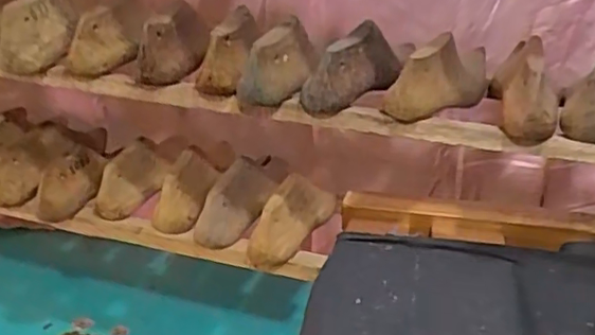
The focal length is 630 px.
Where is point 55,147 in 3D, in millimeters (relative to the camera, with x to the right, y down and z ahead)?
(-347, -28, 903)

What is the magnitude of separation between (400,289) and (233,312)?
44.5 cm

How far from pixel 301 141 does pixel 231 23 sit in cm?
48.4

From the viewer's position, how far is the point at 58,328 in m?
1.006

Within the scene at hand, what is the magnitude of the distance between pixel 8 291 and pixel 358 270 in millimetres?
645

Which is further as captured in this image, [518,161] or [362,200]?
[518,161]

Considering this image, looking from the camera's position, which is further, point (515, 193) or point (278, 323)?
point (515, 193)

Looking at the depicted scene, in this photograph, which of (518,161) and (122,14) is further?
(518,161)

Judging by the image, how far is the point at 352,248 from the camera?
76.3cm

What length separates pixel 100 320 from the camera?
103.0 centimetres

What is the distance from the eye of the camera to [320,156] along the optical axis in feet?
3.958

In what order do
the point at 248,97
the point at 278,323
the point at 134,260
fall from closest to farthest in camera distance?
the point at 248,97 → the point at 278,323 → the point at 134,260

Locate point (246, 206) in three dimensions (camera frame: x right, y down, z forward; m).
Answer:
(-0.068, 0.051, 0.832)

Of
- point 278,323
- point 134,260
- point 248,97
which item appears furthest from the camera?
point 134,260

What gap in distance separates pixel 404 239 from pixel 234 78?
0.283 m

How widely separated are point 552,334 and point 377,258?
0.203 m

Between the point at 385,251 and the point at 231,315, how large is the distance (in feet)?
1.289

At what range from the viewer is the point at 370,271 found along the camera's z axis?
720 mm

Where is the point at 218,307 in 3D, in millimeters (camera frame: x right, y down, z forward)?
(-133, 237, 1064)

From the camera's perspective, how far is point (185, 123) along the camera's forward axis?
1119 mm

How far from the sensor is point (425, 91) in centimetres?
67.3

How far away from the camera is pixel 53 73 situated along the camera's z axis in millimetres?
763

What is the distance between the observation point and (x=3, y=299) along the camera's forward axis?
102.5cm
